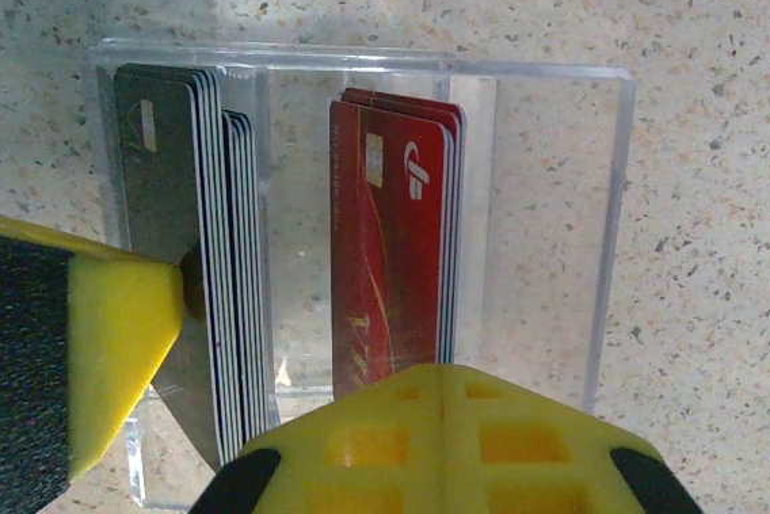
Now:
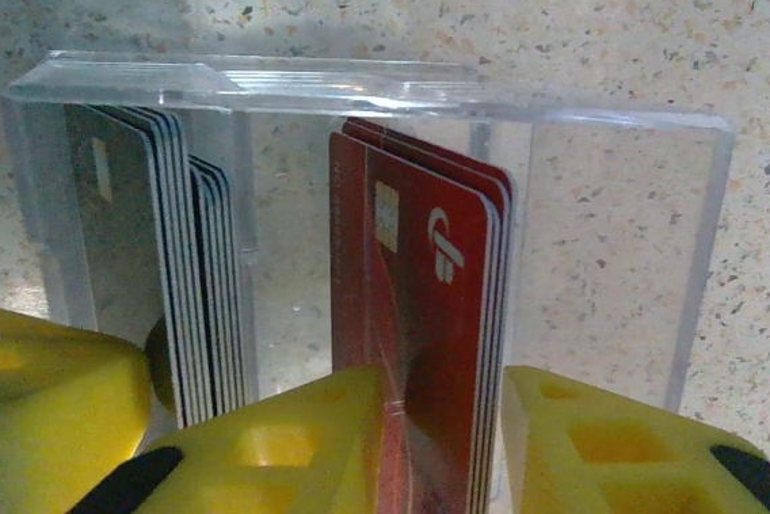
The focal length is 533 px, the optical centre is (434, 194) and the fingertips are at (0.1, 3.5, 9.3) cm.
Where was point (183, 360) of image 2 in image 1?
[212, 269]
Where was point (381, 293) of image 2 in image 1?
[370, 225]
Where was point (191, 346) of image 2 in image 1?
[219, 258]
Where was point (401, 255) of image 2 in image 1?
[385, 188]
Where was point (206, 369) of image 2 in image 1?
[230, 278]
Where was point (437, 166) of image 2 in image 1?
[409, 110]
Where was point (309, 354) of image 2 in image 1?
[312, 304]
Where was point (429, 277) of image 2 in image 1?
[405, 199]
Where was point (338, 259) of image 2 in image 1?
[336, 208]
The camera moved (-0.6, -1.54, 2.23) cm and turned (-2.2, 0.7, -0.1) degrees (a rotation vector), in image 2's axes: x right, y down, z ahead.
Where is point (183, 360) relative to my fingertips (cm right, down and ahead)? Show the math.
In image 1: (212, 269)
Lens distortion: small
Without the rotation = (212, 269) rotated by (2.2, -0.7, 0.1) degrees = (205, 248)
Shift in y = 248 - 360 = -112 px
Pixels from centre = 248 - 194 = 54 px
Depth = (focal length * move down - pixels from centre * move ahead) / shift = (533 * (-1.54) - 54 * 2.23) / (-112) = (-820.82 - 120.42) / (-112) = -941.24 / (-112) = 8.4 cm
Right of the camera = (x - centre x) * depth / focal length = (183 - 434) * 8.4 / 533 = -4.0 cm
Down from the camera = (y - centre y) * depth / focal length = (360 - 194) * 8.4 / 533 = 2.6 cm
From the fingertips = (right, down, depth) - fingertips = (-4.0, 2.6, 8.4) - (0.1, 3.5, 9.3) = (-4.1, -0.9, -0.9) cm
Between the fingers? maybe
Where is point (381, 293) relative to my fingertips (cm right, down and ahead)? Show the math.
In image 1: (370, 225)
Lens distortion: small
Without the rotation = (370, 225) rotated by (2.2, -0.7, 0.1) degrees = (363, 204)
Shift in y = 204 - 293 = -89 px
Pixels from centre = 204 - 194 = 10 px
Depth = (focal length * move down - pixels from centre * move ahead) / shift = (533 * (-1.54) - 10 * 2.23) / (-89) = (-820.82 - 22.3) / (-89) = -843.12 / (-89) = 9.5 cm
Right of the camera = (x - centre x) * depth / focal length = (381 - 434) * 9.5 / 533 = -0.9 cm
Down from the camera = (y - centre y) * depth / focal length = (293 - 194) * 9.5 / 533 = 1.8 cm
From the fingertips = (right, down, depth) - fingertips = (-0.9, 1.8, 9.5) - (0.1, 3.5, 9.3) = (-1.0, -1.7, 0.2) cm
Between the fingers? maybe
